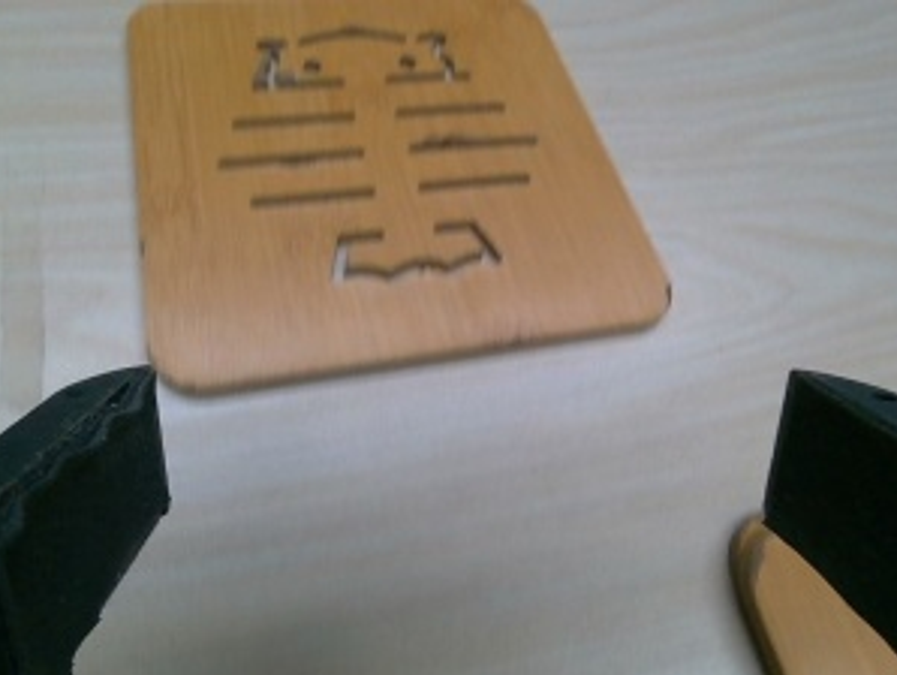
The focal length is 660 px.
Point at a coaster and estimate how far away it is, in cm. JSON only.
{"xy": [389, 221], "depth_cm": 18.6}
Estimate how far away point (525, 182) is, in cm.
20.0
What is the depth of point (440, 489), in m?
0.15
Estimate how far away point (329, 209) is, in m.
0.18
